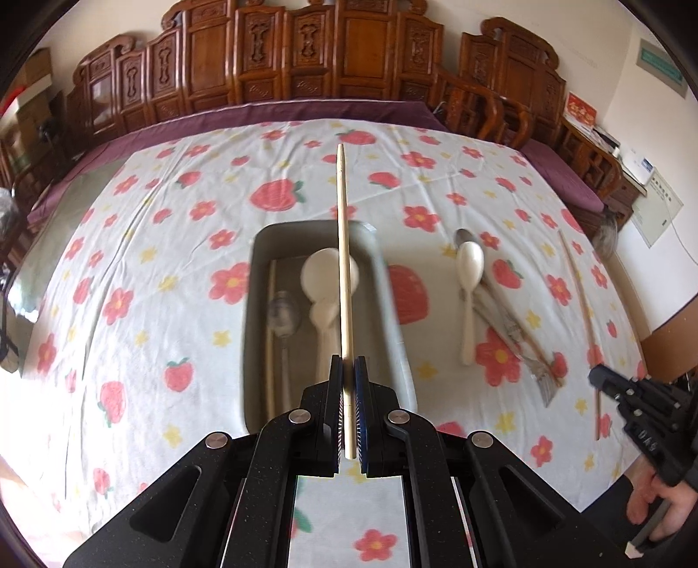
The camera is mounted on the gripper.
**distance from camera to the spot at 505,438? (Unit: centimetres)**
It's about 20.7 cm away.

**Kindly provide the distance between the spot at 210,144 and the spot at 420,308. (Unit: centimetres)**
I get 53.9 cm.

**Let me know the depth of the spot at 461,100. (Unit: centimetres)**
Estimated at 71.2 cm.

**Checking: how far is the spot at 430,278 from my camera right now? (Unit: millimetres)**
302 mm, roughly.

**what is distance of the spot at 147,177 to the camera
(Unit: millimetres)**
Looks like 396 mm.

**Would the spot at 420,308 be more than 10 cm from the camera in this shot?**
Yes

